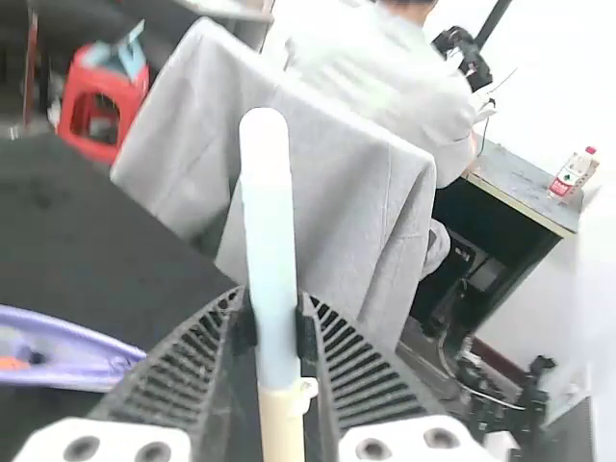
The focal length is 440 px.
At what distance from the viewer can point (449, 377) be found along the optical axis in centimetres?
158.3

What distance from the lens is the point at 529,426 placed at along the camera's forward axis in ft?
4.59

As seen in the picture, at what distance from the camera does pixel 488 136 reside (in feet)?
6.44

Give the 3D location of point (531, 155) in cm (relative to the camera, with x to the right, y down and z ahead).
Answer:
(95.8, -30.0, 183.7)

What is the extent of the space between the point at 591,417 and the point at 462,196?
818mm

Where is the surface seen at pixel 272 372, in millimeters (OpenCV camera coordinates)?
(-9, 46, 137)

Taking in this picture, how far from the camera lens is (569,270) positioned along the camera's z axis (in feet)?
5.15

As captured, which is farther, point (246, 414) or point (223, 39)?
point (223, 39)

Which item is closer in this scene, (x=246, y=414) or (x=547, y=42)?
(x=246, y=414)

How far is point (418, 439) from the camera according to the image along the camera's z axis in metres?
0.07

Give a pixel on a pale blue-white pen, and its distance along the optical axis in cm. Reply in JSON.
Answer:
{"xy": [270, 250], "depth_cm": 12.6}

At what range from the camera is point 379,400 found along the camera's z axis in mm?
88

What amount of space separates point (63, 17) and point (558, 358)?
2.38 meters

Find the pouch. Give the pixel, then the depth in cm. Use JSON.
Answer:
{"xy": [58, 351], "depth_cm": 27.6}

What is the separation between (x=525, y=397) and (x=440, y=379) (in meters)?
0.28

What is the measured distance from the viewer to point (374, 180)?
0.67 m

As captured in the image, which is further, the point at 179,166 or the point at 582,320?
the point at 582,320

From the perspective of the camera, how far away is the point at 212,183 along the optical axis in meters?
0.79

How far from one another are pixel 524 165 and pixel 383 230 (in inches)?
52.75
